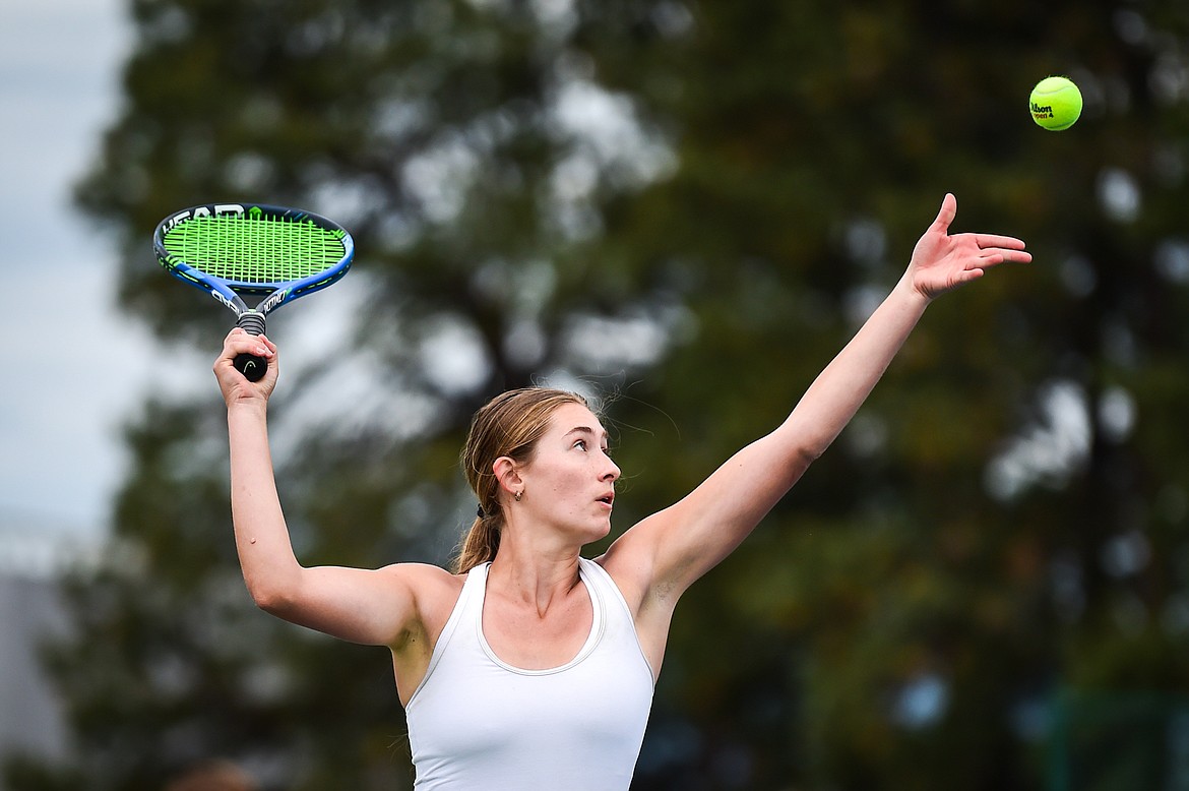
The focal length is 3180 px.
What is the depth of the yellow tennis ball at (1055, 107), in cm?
928.9
